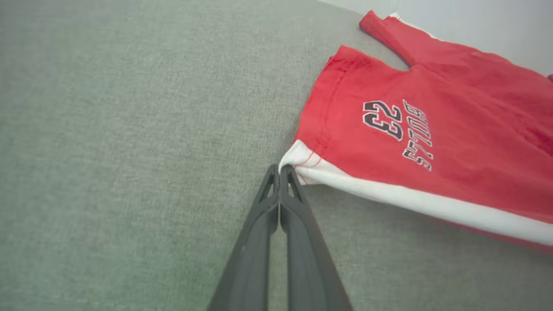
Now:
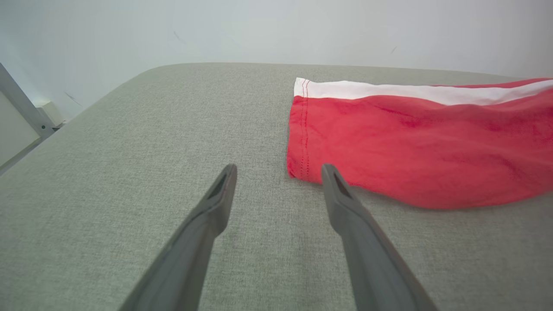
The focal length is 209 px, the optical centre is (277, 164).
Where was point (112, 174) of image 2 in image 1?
[57, 54]
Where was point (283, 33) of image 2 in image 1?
out of view
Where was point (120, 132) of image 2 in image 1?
[72, 12]
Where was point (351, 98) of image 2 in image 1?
moved
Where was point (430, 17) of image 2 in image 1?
out of view
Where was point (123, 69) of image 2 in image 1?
out of view
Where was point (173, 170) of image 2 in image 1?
[142, 62]
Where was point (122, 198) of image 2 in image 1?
[71, 82]
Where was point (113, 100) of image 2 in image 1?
out of view
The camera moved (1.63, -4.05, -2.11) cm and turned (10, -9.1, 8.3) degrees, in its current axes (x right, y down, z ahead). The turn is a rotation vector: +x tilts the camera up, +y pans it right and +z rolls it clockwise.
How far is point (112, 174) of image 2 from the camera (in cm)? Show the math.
Same point in image 1: (57, 54)
Lens distortion: too large to triangulate
Depth by eye: about 19.8 cm
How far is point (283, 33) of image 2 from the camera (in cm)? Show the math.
Same point in image 1: out of view, so can't triangulate
Depth by eye: about 55.8 cm
